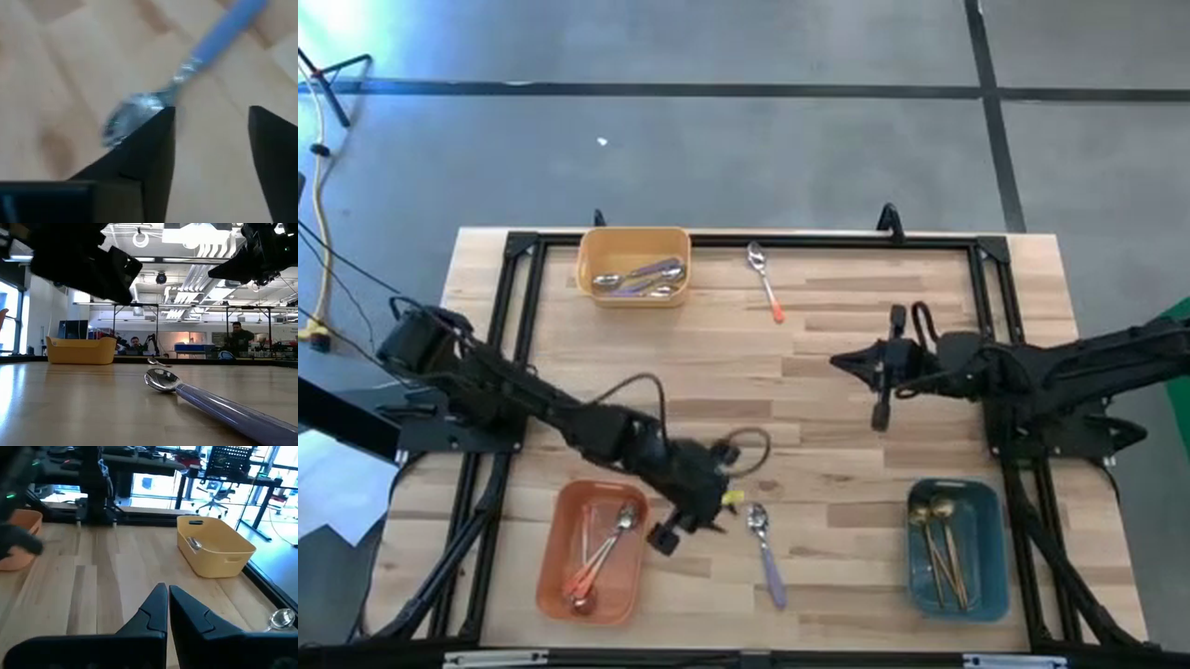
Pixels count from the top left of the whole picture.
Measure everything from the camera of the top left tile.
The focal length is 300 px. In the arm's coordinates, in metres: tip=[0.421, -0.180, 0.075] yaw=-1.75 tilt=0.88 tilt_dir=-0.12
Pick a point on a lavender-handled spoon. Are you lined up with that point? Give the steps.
Lavender-handled spoon: at (191, 66)
Spot straight below the gripper: (214, 167)
Error right in the image ≈ -0.013 m
Error up in the image ≈ 0.068 m
Image right, in the arm's axes = (cos(yaw), sin(yaw)) = (cos(-1.75), sin(-1.75)) = (-0.178, -0.984)
Image up, in the arm's axes = (-sin(yaw), cos(yaw)) = (0.984, -0.178)
Move = error right × image right + error up × image up = -0.013 × (-0.178, -0.984) + 0.068 × (0.984, -0.178) = (0.069, 0.001) m
Goal = tip + move = (0.421, -0.180) + (0.069, 0.001) = (0.490, -0.179) m
Distance to move = √(0.069² + 0.001²) = 0.069 m
Lined up (within 0.02 m)? 0.069 ≥ 0.02, so no
